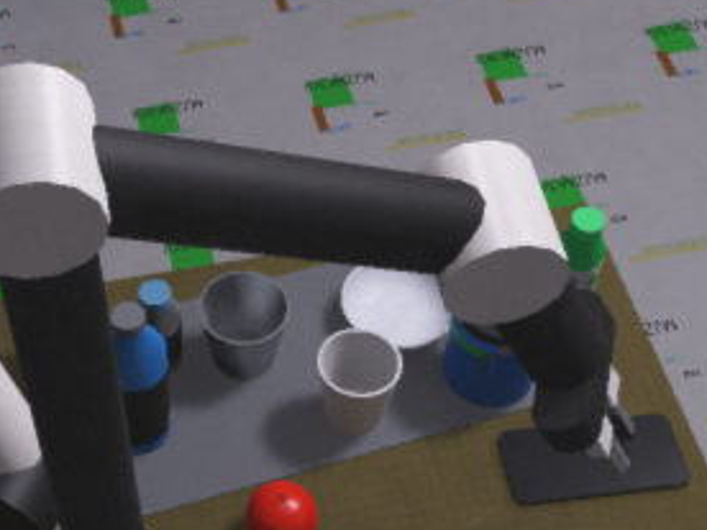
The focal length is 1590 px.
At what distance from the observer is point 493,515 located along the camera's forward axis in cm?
148.0

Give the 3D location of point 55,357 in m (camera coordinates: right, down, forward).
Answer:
(-0.168, 0.053, 0.892)

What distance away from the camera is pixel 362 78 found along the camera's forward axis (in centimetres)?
289.9

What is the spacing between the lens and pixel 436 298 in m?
1.61

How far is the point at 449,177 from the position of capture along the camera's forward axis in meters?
0.98

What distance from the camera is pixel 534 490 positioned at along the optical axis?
58.66 inches

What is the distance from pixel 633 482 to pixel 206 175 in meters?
0.78

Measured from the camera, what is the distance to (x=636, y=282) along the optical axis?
2645mm

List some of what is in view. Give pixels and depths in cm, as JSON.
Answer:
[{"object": "cup", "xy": [244, 318], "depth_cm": 157.3}, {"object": "phone", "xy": [593, 477], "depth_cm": 150.3}]

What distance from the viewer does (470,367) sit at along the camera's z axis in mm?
1503

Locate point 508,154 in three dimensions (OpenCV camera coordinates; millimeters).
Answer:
(91, -66, 988)

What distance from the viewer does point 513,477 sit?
1497 mm
